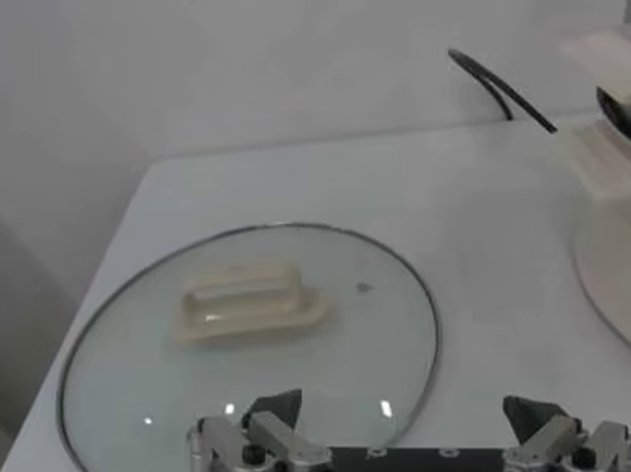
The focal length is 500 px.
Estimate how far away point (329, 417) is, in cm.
33.5
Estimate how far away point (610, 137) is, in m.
0.320
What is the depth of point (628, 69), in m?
0.257
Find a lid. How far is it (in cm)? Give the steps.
Location: (281, 308)
Opposite edges: (61, 436), (427, 290)
Span in pixels = sqrt((427 - 61)**2 + (436 - 290)**2) = 394 px
Real span ~ 28.5 cm
Distance = focal length * real span / span in pixels = 500 * 28.5 / 394 = 36.2 cm
